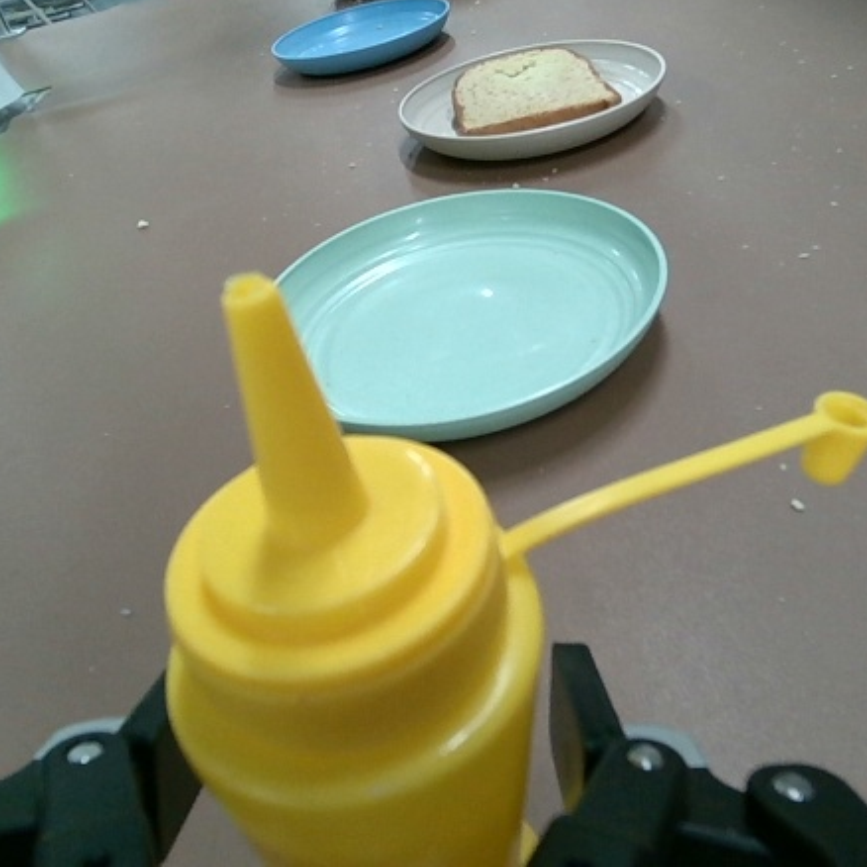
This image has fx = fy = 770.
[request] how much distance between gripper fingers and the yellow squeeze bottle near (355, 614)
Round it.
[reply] about 9 centimeters
